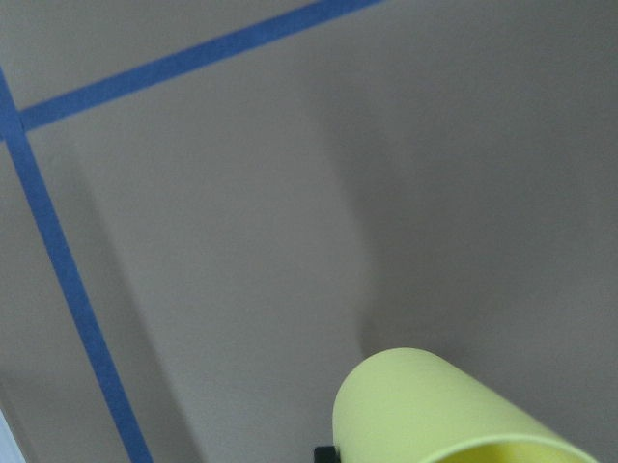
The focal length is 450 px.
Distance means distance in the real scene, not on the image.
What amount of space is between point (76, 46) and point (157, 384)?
159 mm

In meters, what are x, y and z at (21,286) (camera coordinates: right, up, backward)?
(-0.133, -0.024, -0.207)

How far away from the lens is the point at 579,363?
219mm

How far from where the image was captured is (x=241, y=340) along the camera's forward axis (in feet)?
0.697

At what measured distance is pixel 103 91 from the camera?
0.203 meters

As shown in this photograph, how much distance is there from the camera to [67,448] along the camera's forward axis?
21.3cm

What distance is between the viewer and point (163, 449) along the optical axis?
0.215 m

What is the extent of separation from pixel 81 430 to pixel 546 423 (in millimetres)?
225

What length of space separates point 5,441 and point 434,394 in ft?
0.627

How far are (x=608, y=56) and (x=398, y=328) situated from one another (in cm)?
16.1

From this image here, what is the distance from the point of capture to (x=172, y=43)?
0.202m

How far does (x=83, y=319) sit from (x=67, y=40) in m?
0.127

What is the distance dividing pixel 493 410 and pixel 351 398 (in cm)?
5.0

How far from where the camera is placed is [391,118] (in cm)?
20.8

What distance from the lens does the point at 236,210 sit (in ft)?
0.683

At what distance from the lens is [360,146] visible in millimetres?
208

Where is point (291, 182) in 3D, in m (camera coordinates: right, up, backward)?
(-0.009, 0.024, -0.208)

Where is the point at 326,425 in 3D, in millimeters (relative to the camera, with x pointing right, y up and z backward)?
(8, -93, -217)
